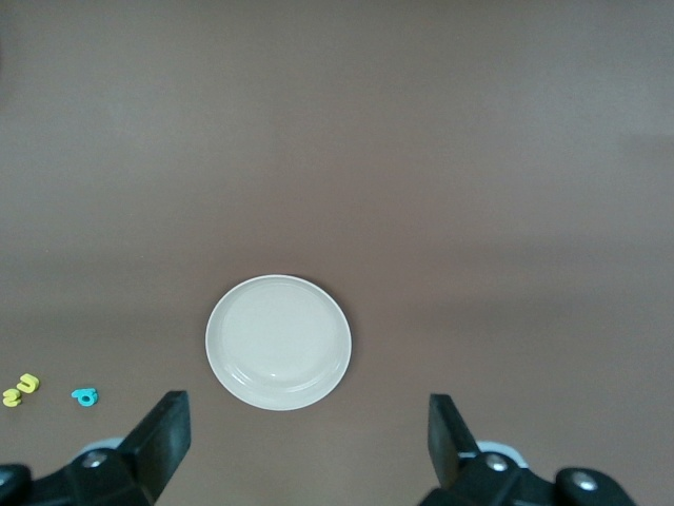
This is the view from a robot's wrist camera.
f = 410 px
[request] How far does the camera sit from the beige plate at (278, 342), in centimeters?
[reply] 57.5 centimeters.
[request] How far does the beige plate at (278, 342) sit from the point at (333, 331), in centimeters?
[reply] I get 8.0 centimeters.
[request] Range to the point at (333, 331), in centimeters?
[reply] 56.4 centimeters or so.
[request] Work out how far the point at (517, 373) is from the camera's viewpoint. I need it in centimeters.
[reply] It's about 58.4 centimeters away.
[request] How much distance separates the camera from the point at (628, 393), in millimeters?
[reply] 588 millimeters, roughly.
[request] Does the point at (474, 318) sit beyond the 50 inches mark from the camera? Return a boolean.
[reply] False
